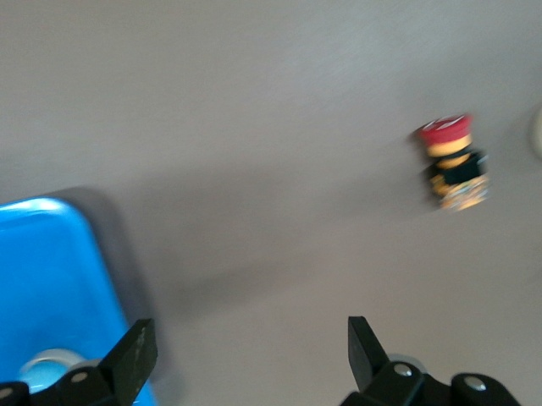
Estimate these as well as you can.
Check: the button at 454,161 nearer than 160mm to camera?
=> no
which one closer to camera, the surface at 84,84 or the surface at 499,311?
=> the surface at 84,84
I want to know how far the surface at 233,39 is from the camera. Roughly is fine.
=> approx. 274mm
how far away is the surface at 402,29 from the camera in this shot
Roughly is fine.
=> approx. 276mm
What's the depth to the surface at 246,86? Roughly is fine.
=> approx. 283mm
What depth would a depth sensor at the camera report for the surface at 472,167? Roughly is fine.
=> approx. 276mm
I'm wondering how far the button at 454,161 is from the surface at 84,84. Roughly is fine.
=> approx. 322mm
